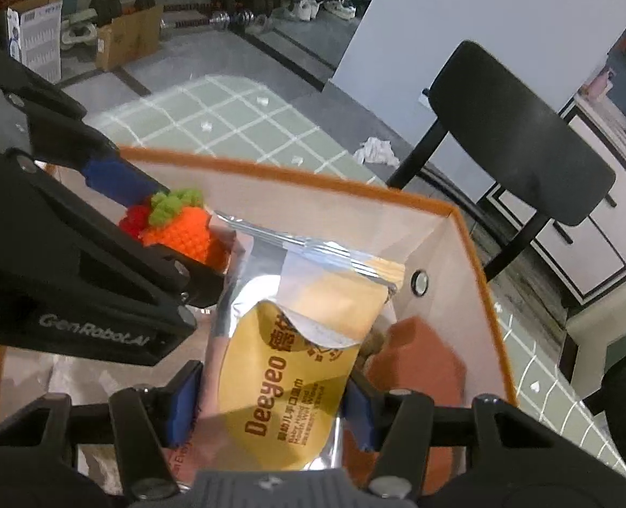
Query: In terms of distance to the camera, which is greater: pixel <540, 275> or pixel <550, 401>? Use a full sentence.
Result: Of pixel <540, 275> and pixel <550, 401>, the one with the larger depth is pixel <540, 275>.
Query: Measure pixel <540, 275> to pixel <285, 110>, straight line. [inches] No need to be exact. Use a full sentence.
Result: A string stretched from pixel <540, 275> to pixel <285, 110> would measure 72 inches.
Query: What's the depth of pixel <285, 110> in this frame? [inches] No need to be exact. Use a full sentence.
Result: Relative to the camera, pixel <285, 110> sits at a depth of 19 inches.
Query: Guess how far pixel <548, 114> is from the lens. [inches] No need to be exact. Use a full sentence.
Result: The camera sees pixel <548, 114> at a depth of 25 inches.
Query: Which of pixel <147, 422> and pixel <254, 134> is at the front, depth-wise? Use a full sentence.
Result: Between pixel <147, 422> and pixel <254, 134>, the one closer to the camera is pixel <147, 422>.
